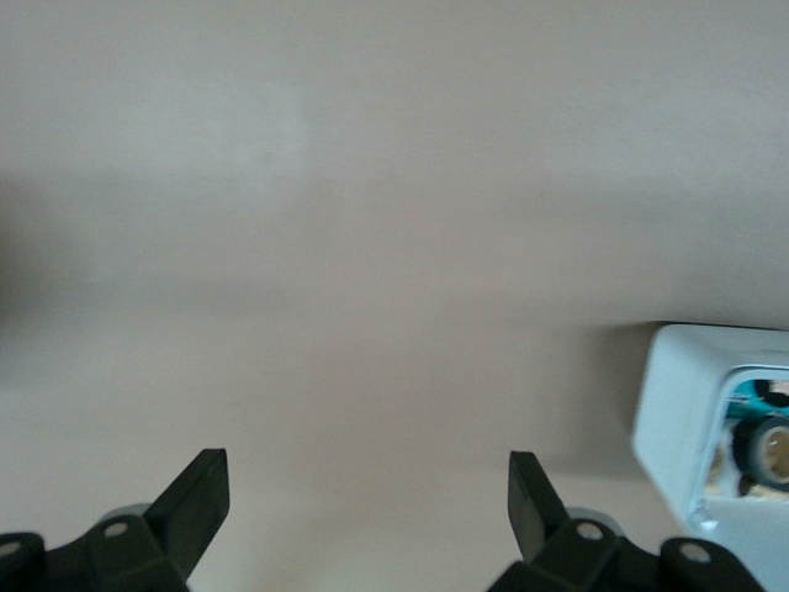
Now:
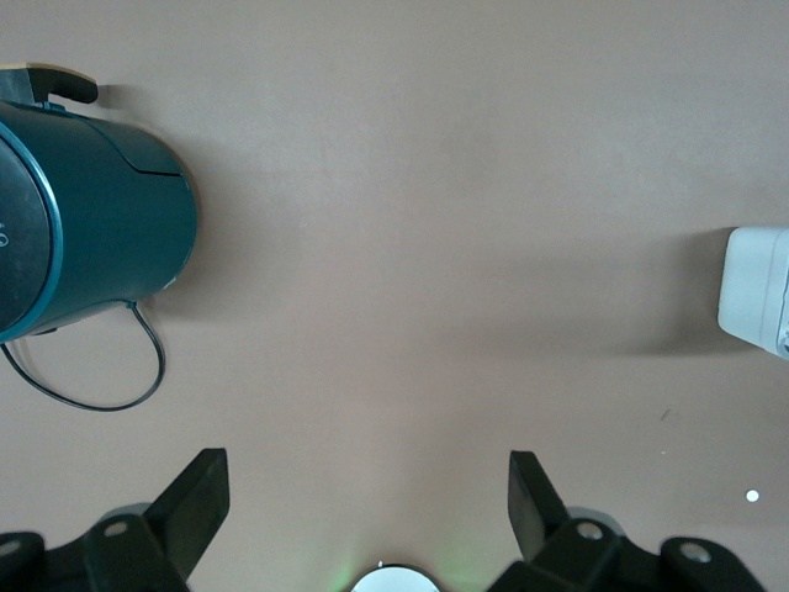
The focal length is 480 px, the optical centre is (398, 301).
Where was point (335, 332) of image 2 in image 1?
[143, 409]
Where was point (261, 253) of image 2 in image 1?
[45, 307]
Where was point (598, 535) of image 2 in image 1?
on the gripper
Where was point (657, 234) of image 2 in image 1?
[559, 323]
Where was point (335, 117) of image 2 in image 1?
[124, 138]
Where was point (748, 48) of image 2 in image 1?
[703, 74]
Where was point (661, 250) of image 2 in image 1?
[563, 344]
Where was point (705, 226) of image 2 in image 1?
[626, 317]
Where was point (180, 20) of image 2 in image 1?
out of view
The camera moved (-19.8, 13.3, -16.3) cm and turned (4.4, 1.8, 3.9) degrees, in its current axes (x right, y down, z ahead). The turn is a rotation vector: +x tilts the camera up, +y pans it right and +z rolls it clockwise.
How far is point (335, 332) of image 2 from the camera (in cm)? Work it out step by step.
Match in image 1: (143, 409)
Lens distortion: small
Without the rotation = (143, 409) rotated by (-4.4, -1.8, -3.9) degrees = (127, 469)
Disparity in x = 127 - 335 = -208 px
Pixels from centre = 127 - 398 = -271 px
Depth = (focal length * move right - pixels from centre * move ahead) / disparity = (480 * (-19.8) - (-271) * (-16.3)) / (-208) = (-9504 - 4417.3) / (-208) = -13921.3 / (-208) = 66.9 cm
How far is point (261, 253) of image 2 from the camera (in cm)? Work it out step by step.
Match in image 1: (45, 307)
Lens distortion: small
Without the rotation = (45, 307) rotated by (-4.4, -1.8, -3.9) degrees = (22, 370)
Disparity in x = 22 - 261 = -239 px
Pixels from centre = 22 - 398 = -376 px
Depth = (focal length * move right - pixels from centre * move ahead) / disparity = (480 * (-19.8) - (-376) * (-16.3)) / (-239) = (-9504 - 6128.8) / (-239) = -15632.8 / (-239) = 65.4 cm
